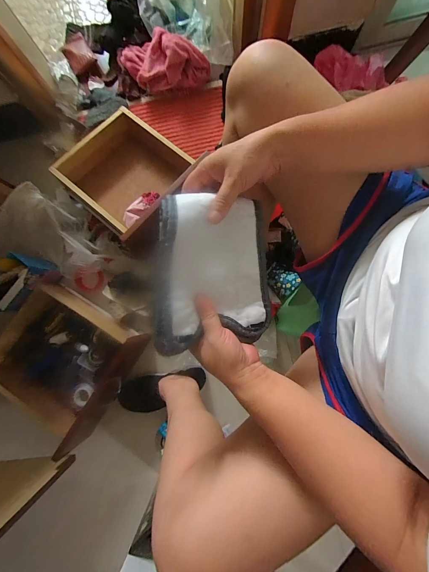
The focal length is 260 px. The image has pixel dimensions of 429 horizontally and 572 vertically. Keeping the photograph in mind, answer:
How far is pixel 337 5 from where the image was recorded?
637 millimetres

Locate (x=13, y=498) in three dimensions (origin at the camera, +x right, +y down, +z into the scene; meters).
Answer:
(-0.390, 0.410, 0.538)

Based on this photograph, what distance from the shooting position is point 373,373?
267mm

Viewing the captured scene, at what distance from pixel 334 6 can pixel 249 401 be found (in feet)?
3.149

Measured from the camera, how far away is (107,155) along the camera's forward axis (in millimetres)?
738

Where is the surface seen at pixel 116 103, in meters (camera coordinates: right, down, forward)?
(-0.302, -0.566, 0.790)

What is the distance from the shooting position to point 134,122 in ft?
2.399

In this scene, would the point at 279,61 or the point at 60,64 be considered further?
the point at 60,64

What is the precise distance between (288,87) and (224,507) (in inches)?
20.19

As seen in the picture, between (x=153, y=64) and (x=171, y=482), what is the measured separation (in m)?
1.008

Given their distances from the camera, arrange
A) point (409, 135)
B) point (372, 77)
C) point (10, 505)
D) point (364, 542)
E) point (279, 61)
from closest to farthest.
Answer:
1. point (364, 542)
2. point (409, 135)
3. point (279, 61)
4. point (10, 505)
5. point (372, 77)

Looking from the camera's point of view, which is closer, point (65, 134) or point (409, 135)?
point (409, 135)

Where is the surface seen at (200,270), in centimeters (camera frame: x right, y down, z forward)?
(-1.6, -2.0, 31.4)

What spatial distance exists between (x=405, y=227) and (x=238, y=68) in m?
0.302

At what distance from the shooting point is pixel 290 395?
30.1 cm

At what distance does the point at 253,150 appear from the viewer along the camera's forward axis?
27.8 centimetres

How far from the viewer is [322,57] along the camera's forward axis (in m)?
0.647

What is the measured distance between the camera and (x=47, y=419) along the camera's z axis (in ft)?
2.273

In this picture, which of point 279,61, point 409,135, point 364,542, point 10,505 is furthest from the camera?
point 10,505

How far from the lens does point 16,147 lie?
805mm

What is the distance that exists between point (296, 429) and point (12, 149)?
3.446 ft

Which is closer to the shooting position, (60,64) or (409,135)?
(409,135)

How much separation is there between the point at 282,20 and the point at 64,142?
702mm
